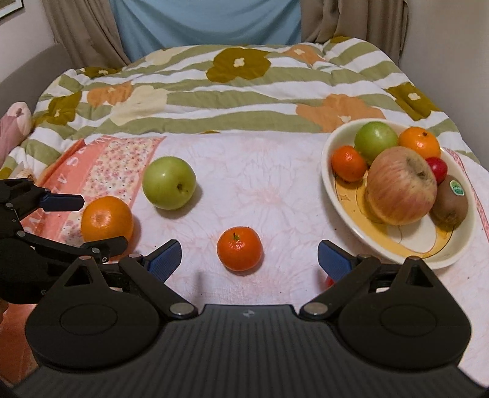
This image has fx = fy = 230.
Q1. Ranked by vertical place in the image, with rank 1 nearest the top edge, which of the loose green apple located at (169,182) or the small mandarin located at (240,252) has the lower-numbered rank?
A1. the loose green apple

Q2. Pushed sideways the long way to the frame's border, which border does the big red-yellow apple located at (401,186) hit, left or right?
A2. left

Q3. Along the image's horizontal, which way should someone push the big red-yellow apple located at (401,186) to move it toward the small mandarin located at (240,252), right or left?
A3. left

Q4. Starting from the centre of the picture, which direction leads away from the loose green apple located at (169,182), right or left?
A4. right

